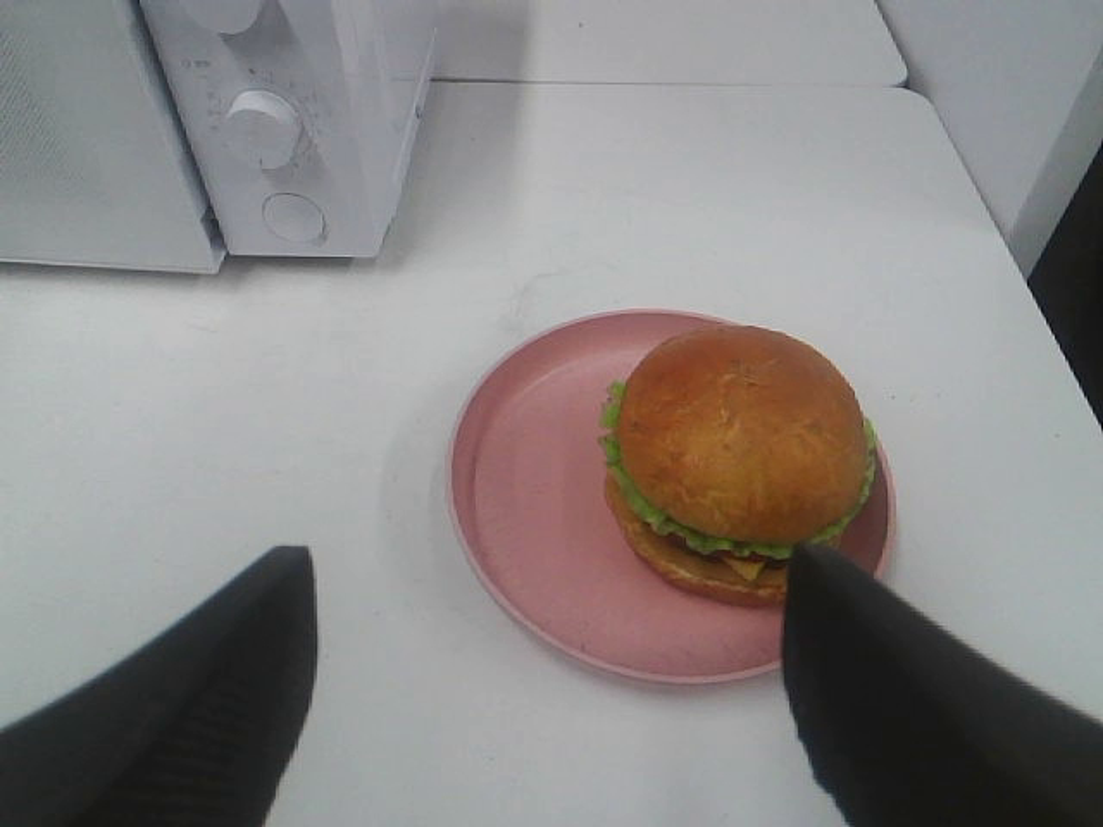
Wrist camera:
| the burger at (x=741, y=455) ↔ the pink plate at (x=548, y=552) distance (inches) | 4.6 |
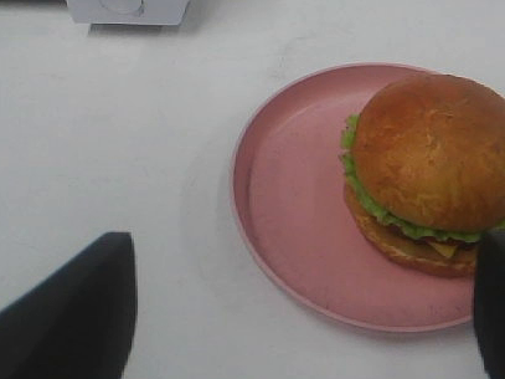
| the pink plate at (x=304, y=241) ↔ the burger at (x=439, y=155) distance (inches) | 4.6 |
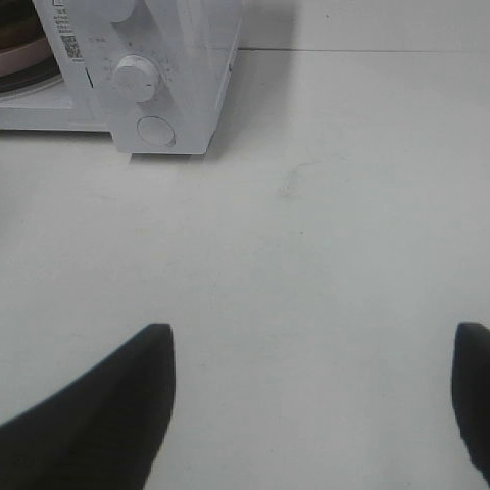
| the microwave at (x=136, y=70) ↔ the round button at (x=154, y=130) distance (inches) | 3.0 |
